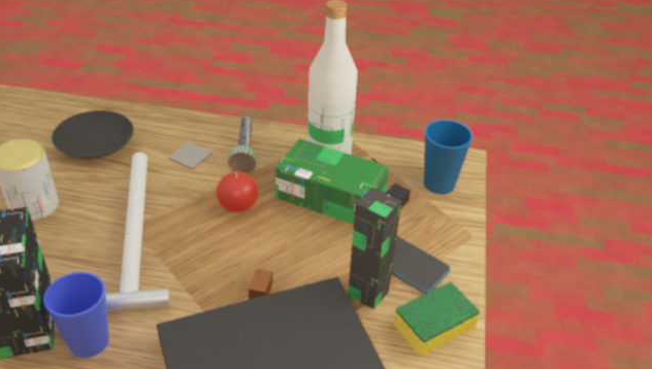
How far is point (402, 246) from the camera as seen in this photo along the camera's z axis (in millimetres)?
1089

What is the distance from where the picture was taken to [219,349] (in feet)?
2.969

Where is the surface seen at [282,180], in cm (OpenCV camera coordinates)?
(-7.0, -0.6, 114.3)

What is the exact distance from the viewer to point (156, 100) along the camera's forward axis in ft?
8.758

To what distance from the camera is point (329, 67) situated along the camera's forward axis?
43.09 inches

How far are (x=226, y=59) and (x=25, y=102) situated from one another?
63.12 inches

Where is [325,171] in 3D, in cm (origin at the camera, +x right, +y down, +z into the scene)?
(-0.1, -2.0, 113.0)

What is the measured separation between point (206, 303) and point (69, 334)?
0.190 meters

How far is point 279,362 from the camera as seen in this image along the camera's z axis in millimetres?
894

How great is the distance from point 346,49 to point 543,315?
117.6cm

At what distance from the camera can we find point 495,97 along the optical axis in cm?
277.4

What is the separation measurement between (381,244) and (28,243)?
0.436m

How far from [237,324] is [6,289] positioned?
0.282 m

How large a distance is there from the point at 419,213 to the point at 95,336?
531 millimetres

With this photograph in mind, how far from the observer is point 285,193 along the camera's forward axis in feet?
3.797

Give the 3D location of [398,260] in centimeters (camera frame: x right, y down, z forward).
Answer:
(11.0, 11.4, 106.7)

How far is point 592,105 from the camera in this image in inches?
108.54

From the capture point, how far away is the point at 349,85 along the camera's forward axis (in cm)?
111.3
